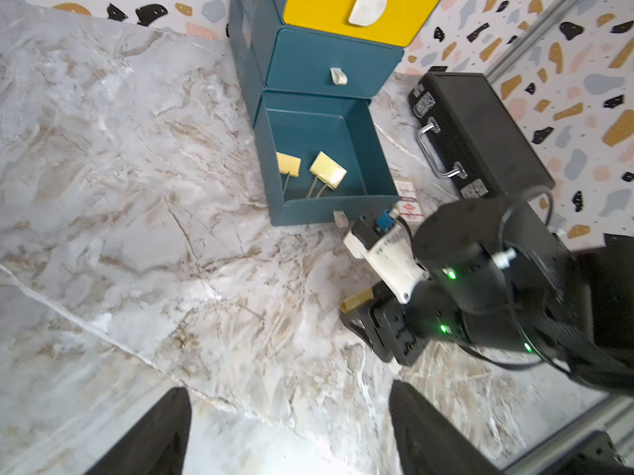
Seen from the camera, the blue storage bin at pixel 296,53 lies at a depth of 31.7cm.
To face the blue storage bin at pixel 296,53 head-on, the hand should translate 0.8cm right and 13.7cm up.
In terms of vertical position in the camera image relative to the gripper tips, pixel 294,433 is further down.
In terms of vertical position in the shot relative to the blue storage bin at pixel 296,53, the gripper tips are further down.
